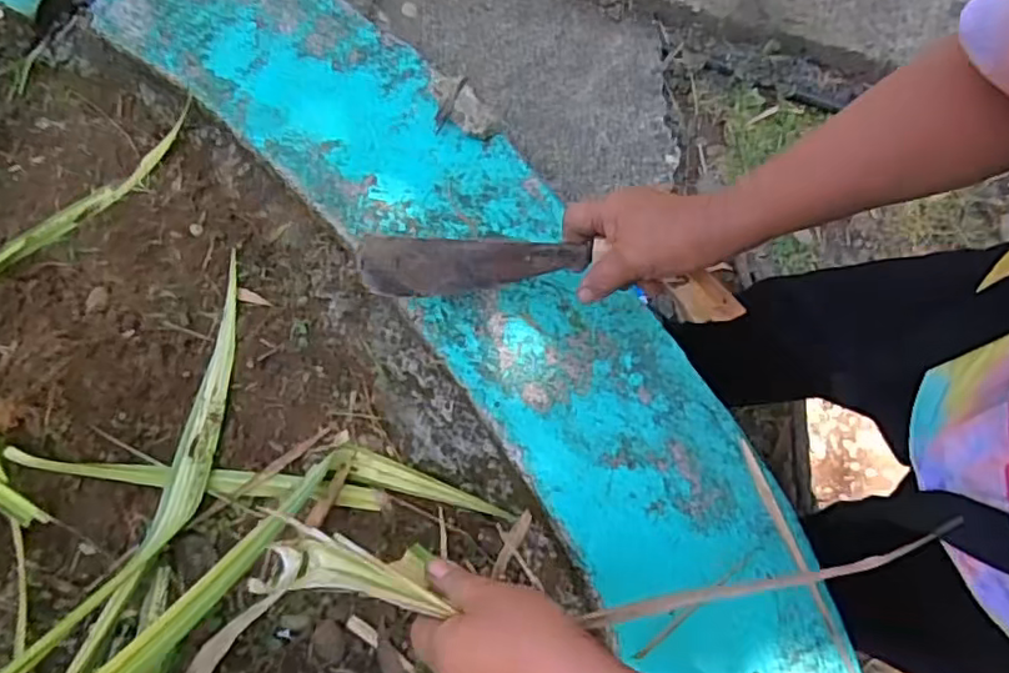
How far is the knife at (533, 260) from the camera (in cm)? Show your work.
Opposite edges: (356, 264), (736, 299)
True size across the view: about 29.3 cm
Size in pixels = sqrt((736 - 356)^2 + (299 - 264)^2) = 382 px
Focal length: about 710 px
Depth = focal length * true size / size in pixels = 710 * 29.3 / 382 = 54.5 cm
